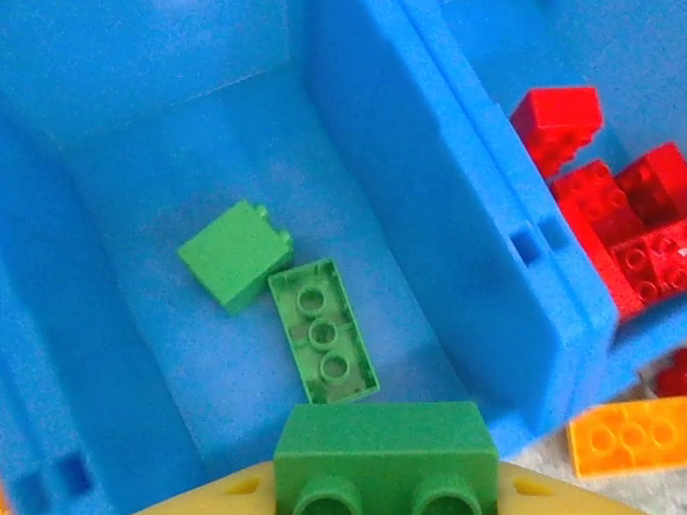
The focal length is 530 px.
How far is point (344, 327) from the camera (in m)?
0.24
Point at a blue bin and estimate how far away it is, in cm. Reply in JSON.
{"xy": [118, 103], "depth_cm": 25.2}
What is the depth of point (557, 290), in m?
0.16
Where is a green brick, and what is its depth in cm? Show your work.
Position in the image: (386, 487)
Opposite edges: (277, 510), (496, 510)
Span in pixels = 496 - 277 = 219 px
Actual span ≈ 3.2 cm
Distance from the camera = focal length × actual span / span in pixels = 530 × 3.2 / 219 = 7.7 cm
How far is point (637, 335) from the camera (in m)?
0.23
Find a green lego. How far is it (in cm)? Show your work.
Position in the image: (236, 252)
Opposite edges: (203, 285), (270, 225)
Span in pixels = √((270 - 203)² + (285 - 225)²) = 90 px
Actual span ≈ 3.9 cm
Distance from the camera = focal length × actual span / span in pixels = 530 × 3.9 / 90 = 23.0 cm
